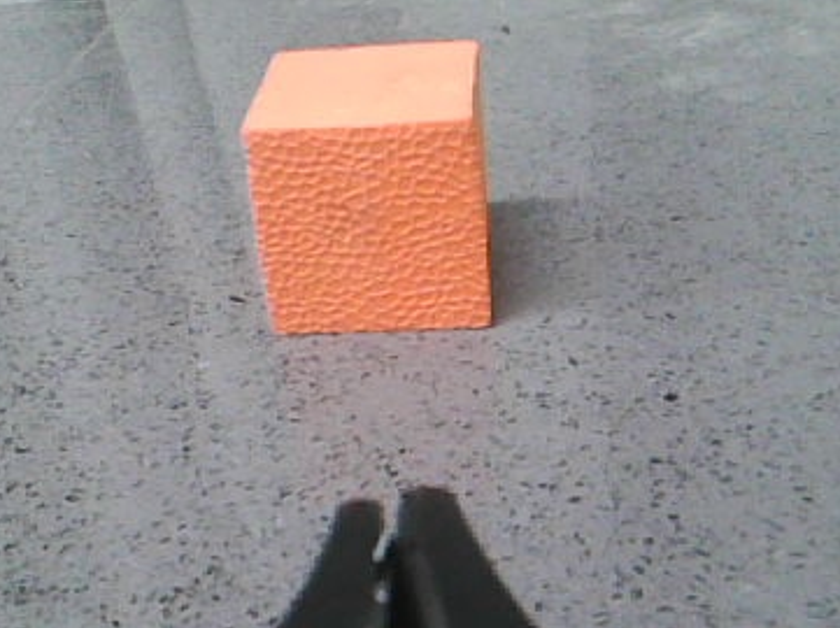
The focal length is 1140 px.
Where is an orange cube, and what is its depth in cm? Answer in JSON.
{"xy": [364, 143], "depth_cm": 27.8}
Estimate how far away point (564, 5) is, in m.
0.56
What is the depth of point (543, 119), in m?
0.43
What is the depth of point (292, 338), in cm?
30.7
